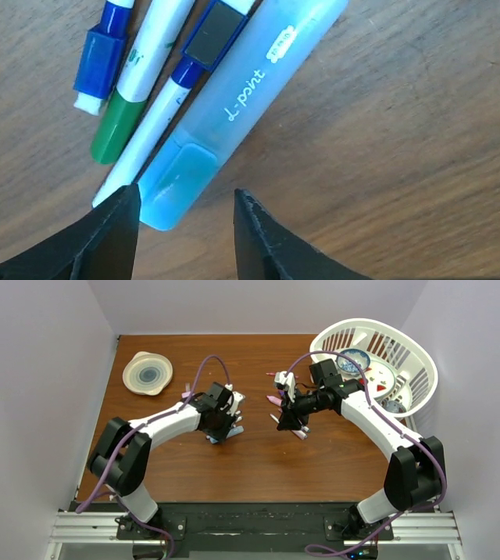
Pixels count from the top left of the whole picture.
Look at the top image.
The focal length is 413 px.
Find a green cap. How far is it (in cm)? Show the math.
Pixel: (115, 127)
Opposite edges: (100, 123), (130, 135)
Apparent size = √((130 - 100)² + (135 - 123)²) = 32 px
Actual size ≈ 1.2 cm
Distance = focal length · actual size / apparent size = 413 · 1.2 / 32 = 15.5 cm
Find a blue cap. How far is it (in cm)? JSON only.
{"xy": [98, 60], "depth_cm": 13.9}
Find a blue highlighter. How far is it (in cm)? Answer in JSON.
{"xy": [254, 82], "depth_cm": 14.0}
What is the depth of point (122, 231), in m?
0.113
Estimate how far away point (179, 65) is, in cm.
14.5
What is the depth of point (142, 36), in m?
0.141
